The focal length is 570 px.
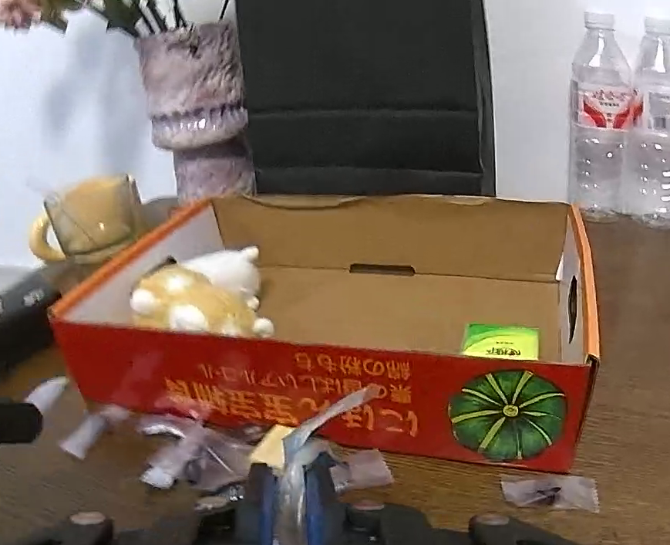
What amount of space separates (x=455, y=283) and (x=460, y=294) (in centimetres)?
1.7

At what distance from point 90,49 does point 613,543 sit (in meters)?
0.906

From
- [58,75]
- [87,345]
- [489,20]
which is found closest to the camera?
[87,345]

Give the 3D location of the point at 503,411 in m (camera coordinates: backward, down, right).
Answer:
(-0.261, 0.064, 0.082)

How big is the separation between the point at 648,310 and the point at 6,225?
1134 millimetres

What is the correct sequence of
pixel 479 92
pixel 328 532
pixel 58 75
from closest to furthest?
1. pixel 328 532
2. pixel 479 92
3. pixel 58 75

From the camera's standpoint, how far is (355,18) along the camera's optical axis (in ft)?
1.724

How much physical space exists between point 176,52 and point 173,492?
499 millimetres

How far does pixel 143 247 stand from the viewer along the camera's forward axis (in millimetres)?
437

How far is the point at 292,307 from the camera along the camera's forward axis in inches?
18.27

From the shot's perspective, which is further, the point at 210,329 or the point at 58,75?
the point at 58,75

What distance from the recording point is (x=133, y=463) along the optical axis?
0.309 m

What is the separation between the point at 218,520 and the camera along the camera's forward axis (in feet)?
0.299

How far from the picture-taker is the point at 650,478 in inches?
10.16

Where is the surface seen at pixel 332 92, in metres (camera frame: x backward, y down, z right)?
(-0.568, -0.185, 0.000)

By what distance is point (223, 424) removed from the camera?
1.087ft

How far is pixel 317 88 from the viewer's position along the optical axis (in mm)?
572

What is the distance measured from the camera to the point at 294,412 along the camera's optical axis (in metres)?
0.306

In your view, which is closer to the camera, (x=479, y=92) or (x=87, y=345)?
(x=87, y=345)

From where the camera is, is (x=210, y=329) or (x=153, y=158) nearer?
(x=210, y=329)

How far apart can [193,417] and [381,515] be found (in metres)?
0.267

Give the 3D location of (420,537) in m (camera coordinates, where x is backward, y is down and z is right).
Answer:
(-0.081, 0.040, 0.014)

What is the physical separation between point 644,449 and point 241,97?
0.571 m
